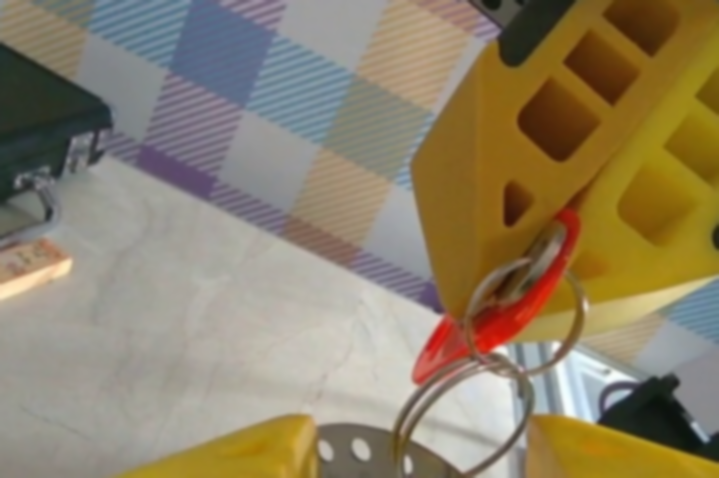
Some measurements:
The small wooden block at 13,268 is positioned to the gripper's left.
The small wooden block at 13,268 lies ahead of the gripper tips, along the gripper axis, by 28.5 cm.
